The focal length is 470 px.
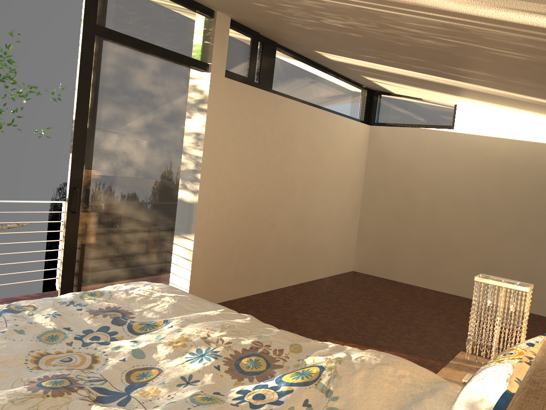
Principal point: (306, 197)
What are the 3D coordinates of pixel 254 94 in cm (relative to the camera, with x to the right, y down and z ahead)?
(-47, -94, 431)

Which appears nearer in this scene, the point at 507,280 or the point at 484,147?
the point at 507,280

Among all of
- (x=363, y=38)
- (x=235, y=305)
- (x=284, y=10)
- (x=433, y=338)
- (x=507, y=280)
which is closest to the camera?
(x=507, y=280)

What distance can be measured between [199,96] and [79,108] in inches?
40.9

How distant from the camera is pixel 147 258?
11.7ft

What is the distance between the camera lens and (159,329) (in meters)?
1.83

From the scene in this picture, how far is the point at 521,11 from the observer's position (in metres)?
2.14

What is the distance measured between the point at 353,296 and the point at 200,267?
1810mm

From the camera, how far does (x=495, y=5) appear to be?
7.03 ft

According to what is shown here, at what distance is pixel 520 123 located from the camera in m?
5.30

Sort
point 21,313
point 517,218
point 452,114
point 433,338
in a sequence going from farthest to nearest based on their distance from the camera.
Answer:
point 452,114 > point 517,218 > point 433,338 > point 21,313

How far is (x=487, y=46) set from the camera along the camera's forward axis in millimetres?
2850

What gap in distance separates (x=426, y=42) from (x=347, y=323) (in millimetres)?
2369

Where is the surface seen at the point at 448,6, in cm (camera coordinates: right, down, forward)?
(70, -94, 232)

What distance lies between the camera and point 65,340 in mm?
1660

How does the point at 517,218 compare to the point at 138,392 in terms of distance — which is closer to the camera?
the point at 138,392

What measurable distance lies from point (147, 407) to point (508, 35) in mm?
2444

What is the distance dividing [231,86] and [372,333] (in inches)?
94.6

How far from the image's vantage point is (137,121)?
336cm

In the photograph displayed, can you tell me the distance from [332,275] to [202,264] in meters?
2.34

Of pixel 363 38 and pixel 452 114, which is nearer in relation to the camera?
pixel 363 38

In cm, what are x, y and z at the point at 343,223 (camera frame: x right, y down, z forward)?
(47, 33, 603)

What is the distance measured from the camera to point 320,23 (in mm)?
3339
